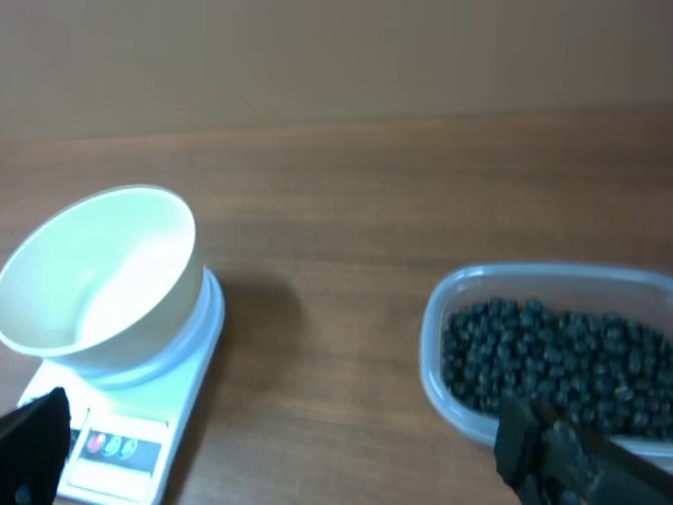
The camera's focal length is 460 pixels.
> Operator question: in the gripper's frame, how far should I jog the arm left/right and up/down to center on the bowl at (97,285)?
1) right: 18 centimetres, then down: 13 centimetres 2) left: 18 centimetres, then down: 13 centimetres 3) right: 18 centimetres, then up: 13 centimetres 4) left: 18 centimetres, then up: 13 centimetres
2
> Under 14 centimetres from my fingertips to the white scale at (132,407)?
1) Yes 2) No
2
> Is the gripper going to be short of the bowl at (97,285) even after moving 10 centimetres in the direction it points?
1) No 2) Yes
2
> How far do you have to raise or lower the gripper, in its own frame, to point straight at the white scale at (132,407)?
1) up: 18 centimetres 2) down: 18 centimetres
2
